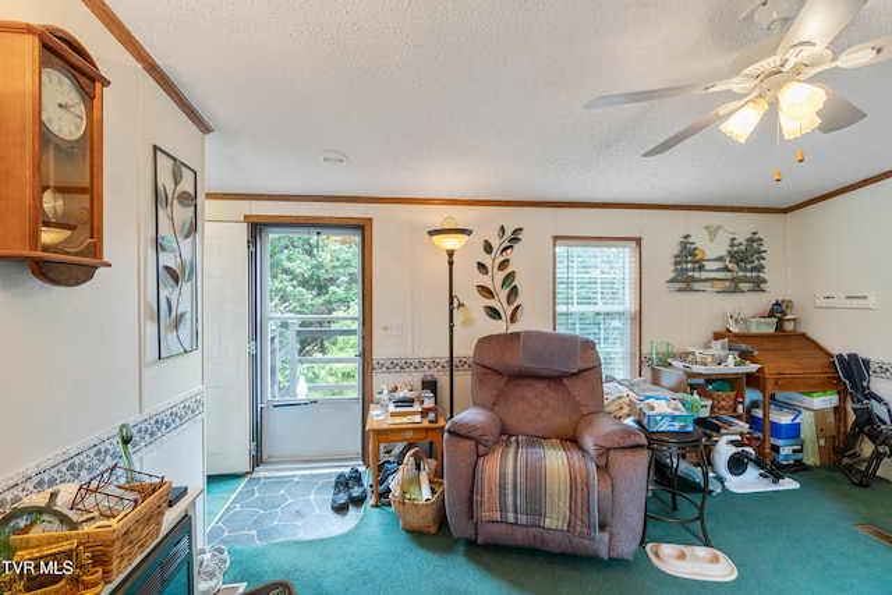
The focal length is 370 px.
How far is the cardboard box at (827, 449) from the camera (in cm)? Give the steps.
Edge pixels: (828, 436), (828, 466)
Physical span ≈ 24.0 cm
Apparent span = 466 - 436 = 30 px
Distance from the camera = focal length × physical span / apparent span = 370 × 24.0 / 30 = 296.0 cm
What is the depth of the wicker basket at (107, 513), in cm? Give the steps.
Edge pixels: (10, 510), (167, 509)
Physical span ≈ 35.0 cm
Apparent span = √((167 - 10)² + (510 - 509)²) = 157 px
Distance from the camera = focal length × physical span / apparent span = 370 × 35.0 / 157 = 82.5 cm
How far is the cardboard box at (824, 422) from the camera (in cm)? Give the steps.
Edge pixels: (824, 408), (824, 437)
Physical span ≈ 23.3 cm
Apparent span = 437 - 408 = 29 px
Distance from the camera = focal length × physical span / apparent span = 370 × 23.3 / 29 = 297.3 cm
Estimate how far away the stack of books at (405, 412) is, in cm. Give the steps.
Edge pixels: (388, 413), (421, 413)
Physical span ≈ 23.7 cm
Apparent span = 421 - 388 = 33 px
Distance from the camera = focal length × physical span / apparent span = 370 × 23.7 / 33 = 265.7 cm
